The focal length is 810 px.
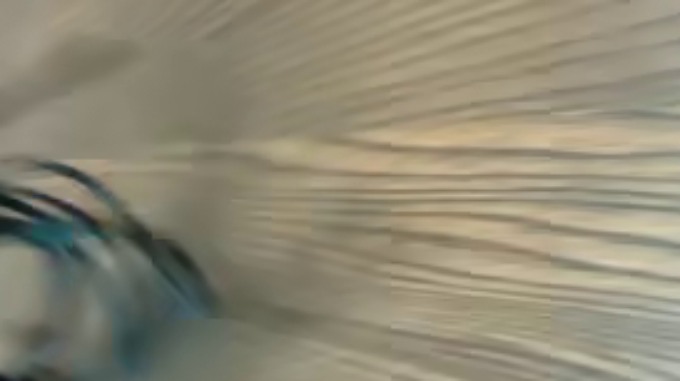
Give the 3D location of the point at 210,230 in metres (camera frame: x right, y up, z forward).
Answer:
(-0.062, -0.019, 0.397)

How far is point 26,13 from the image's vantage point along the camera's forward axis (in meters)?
0.698

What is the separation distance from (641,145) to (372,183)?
0.371 ft

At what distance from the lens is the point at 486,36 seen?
27.6cm

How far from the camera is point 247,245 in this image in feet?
1.210

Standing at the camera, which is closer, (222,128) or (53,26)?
(222,128)

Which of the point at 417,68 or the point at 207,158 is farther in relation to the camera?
the point at 207,158

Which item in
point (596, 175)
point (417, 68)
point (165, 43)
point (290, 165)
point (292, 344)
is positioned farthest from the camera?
point (165, 43)

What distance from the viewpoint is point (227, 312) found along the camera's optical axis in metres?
0.373

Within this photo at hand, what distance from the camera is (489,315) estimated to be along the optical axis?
10.01 inches

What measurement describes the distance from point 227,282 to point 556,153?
0.185 metres

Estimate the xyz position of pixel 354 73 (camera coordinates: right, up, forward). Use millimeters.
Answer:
(7, 48, 330)

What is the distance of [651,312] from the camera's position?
0.211 m

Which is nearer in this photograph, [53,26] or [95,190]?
[95,190]

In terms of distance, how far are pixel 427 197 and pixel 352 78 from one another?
0.231 ft

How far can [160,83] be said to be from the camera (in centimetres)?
47.0

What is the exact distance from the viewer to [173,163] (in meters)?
0.439

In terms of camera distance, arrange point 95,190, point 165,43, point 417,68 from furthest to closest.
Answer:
point 95,190
point 165,43
point 417,68

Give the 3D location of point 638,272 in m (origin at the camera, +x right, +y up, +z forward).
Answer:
(0.082, -0.022, 0.216)

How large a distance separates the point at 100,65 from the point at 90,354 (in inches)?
7.53

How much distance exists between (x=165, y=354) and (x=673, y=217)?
0.912 ft

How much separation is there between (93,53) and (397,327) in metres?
0.359

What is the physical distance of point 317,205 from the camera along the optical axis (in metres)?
0.334
